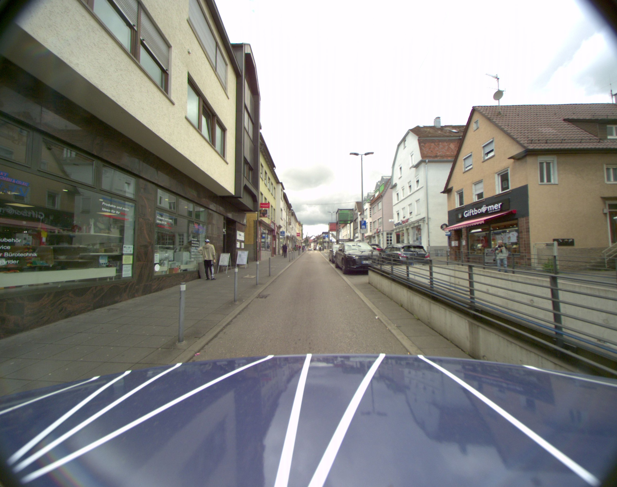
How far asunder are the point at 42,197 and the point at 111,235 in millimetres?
3851

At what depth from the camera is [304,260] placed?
22449 millimetres

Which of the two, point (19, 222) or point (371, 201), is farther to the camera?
point (371, 201)

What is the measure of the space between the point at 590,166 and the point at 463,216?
658 cm

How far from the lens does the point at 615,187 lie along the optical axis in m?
12.1

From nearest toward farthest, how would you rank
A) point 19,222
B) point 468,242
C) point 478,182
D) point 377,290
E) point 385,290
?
1. point 385,290
2. point 377,290
3. point 19,222
4. point 478,182
5. point 468,242

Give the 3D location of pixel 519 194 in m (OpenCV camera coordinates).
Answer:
(12.36, -3.04, 12.78)

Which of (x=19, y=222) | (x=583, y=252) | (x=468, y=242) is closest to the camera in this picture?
(x=19, y=222)

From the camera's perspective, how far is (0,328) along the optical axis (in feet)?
10.9

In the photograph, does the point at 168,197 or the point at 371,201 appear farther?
the point at 371,201

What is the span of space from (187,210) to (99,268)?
4306 mm

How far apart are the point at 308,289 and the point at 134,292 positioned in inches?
204

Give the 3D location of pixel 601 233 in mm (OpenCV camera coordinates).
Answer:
(16196, -693, 12016)

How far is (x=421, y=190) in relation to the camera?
2422cm

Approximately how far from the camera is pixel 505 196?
13.7 meters

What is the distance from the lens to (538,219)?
12123 mm

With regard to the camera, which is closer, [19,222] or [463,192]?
[19,222]

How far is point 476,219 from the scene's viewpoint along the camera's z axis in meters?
16.1

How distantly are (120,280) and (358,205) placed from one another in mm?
59781

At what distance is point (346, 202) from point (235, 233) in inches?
1122

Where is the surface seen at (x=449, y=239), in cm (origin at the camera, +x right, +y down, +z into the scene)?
(1246, -61, 1931)

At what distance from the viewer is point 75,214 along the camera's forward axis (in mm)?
10293

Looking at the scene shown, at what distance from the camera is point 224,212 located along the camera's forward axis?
38.5 ft
